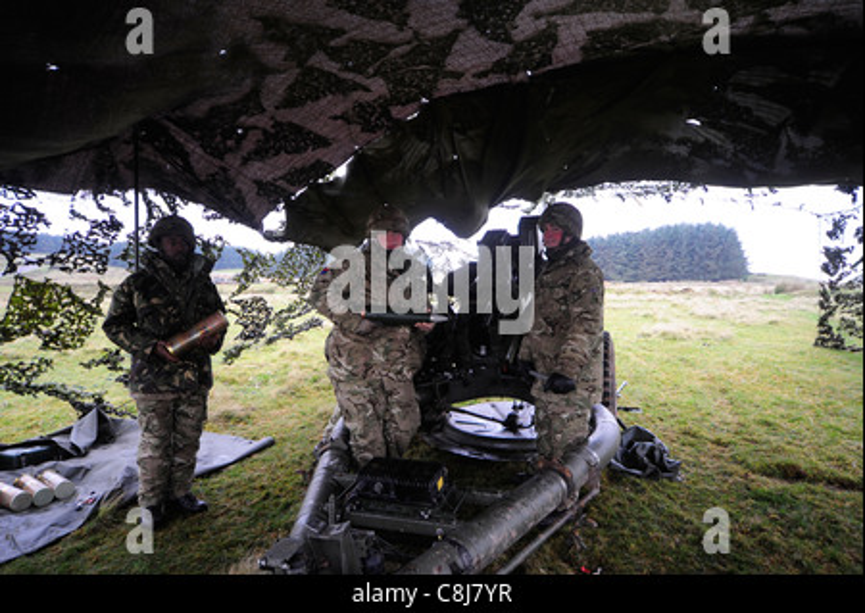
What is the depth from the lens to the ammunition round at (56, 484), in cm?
387.3
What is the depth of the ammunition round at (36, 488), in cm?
375.4
